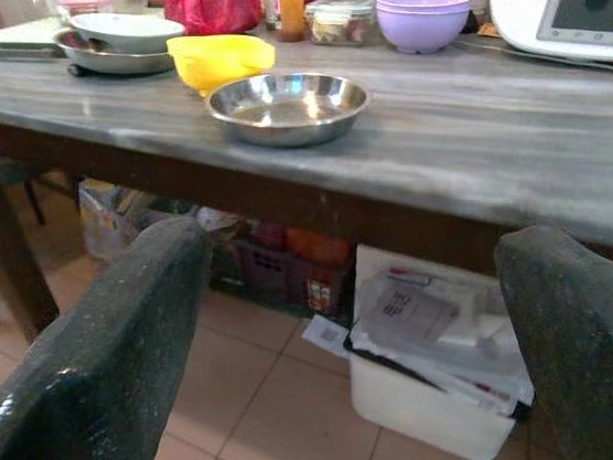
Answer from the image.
Operator: Looking at this photo, is the spot at pixel (388, 88) farther from the camera than the spot at pixel (562, 377)?
Options: No | Yes
Robot: Yes
Operator: Looking at this photo, is the spot at pixel (465, 344) farther from the camera than the spot at pixel (170, 311)?
Options: Yes | No
Robot: Yes
Operator: Looking at this photo, is the spot at pixel (444, 227) farther from the camera than the spot at pixel (87, 87)?
Options: Yes | No
Robot: No
Operator: the camera and the spot at pixel (542, 207) more than 10cm apart?
Options: No | Yes
Robot: Yes
Operator: how far is it the spot at pixel (444, 227) to the spot at pixel (542, 207)
Options: 8.6cm | 36.0cm | 73.5cm | 17.6cm
Robot: 8.6cm
